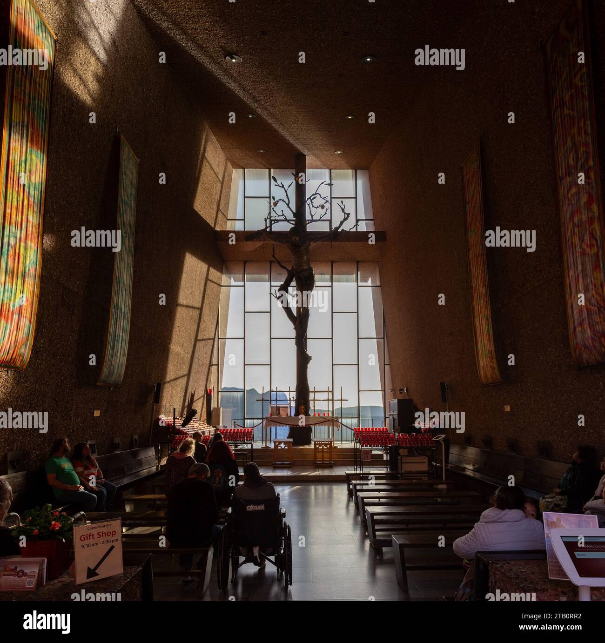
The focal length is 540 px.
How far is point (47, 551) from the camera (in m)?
2.475
